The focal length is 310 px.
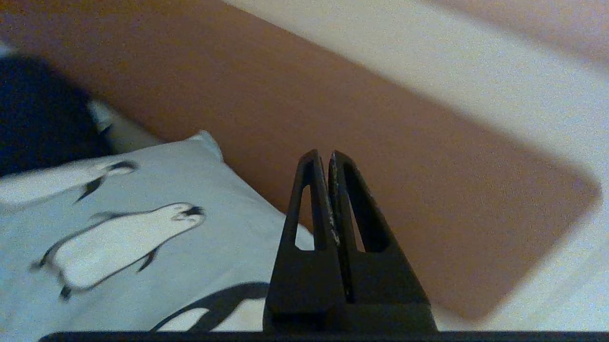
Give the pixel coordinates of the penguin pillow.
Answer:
(142, 228)

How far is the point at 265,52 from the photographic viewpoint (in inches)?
19.69

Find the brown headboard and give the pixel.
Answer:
[333,143]
